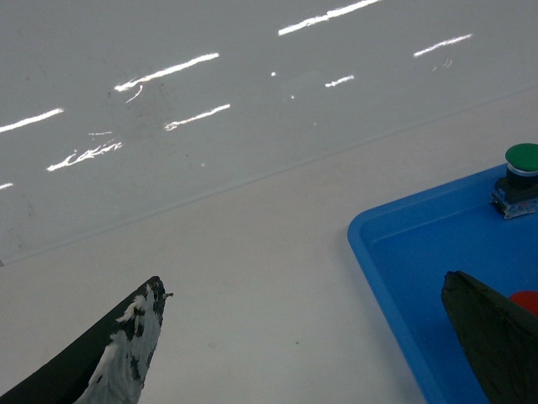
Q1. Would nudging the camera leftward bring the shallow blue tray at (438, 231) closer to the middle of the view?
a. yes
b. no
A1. b

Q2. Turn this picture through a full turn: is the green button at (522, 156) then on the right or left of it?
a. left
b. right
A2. b

